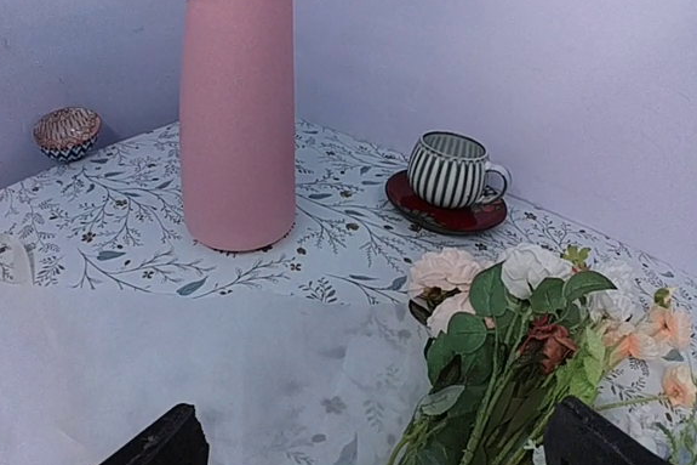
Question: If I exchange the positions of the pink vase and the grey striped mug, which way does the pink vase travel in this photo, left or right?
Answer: right

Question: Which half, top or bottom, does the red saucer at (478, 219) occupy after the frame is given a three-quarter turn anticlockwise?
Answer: bottom

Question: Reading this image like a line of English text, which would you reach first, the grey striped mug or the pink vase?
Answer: the pink vase

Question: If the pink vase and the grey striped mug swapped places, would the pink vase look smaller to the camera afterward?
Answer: yes

